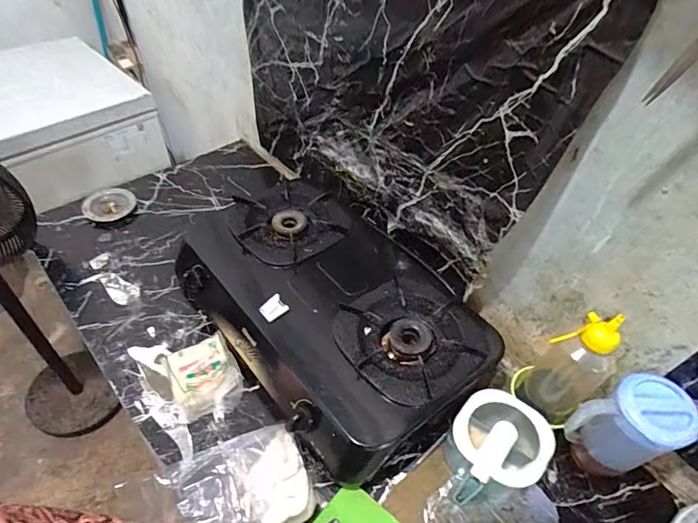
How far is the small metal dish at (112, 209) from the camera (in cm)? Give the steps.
Edges: (82, 215), (136, 197)
Physical span ≈ 14.2 cm
Apparent span = √((136 - 82)² + (215 - 197)²) = 57 px
Focal length ≈ 440 px
Depth = focal length · physical span / apparent span = 440 · 14.2 / 57 = 109.6 cm
